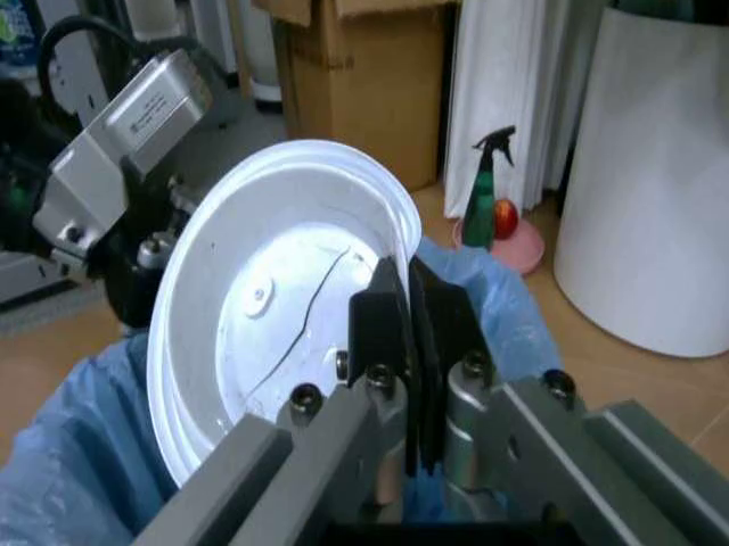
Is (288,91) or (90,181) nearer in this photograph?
(90,181)

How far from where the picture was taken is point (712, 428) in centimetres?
56.5

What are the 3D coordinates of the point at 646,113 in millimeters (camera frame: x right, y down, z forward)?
(442, -189, 557)

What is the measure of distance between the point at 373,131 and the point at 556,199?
0.553m

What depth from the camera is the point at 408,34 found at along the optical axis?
3.000 ft

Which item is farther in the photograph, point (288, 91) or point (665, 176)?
point (288, 91)

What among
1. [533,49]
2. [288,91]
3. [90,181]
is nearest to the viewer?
[90,181]

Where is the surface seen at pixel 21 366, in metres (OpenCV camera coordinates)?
(-0.676, 0.136, 0.721)

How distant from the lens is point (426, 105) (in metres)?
1.018

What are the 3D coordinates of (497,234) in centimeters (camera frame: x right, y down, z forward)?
(33.7, -7.6, 89.7)

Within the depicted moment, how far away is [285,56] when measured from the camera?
112.7 cm

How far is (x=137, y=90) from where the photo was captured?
0.234m

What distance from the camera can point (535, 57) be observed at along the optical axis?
0.780m

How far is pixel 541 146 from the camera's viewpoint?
0.921 meters

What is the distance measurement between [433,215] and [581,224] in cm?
39.2

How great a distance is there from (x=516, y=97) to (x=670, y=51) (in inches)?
13.10

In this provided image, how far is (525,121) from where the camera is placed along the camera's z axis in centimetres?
83.3

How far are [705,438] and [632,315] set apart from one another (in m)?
0.172

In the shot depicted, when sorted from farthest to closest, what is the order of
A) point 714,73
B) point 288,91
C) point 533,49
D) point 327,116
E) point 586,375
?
1. point 288,91
2. point 327,116
3. point 533,49
4. point 586,375
5. point 714,73

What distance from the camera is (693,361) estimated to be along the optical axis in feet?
2.137

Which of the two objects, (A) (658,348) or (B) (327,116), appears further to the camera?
(B) (327,116)

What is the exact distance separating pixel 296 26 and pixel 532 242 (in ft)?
2.431

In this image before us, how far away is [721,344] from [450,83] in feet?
2.441
